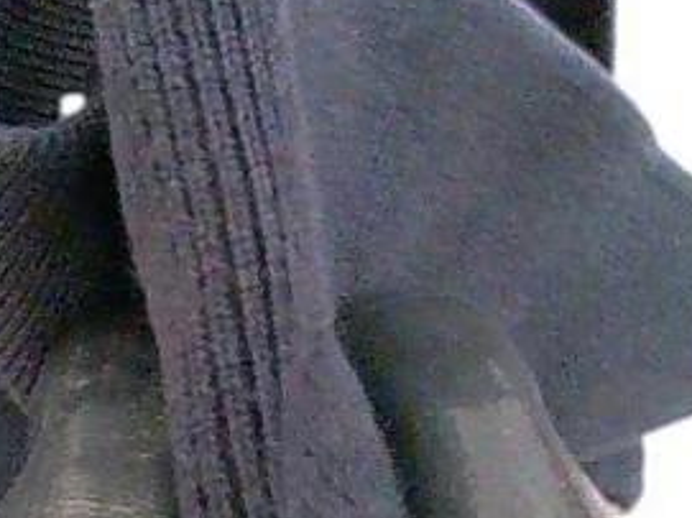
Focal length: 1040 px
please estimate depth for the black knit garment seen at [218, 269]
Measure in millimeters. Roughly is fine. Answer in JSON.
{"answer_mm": 60}
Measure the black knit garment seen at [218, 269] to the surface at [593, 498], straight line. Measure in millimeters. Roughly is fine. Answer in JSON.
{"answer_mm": 28}
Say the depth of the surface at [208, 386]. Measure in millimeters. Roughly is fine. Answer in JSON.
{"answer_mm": 60}
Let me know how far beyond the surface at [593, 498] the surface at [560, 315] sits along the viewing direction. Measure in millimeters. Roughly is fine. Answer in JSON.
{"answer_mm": 59}
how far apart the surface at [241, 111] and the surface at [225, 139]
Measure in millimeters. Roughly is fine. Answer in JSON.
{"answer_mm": 2}
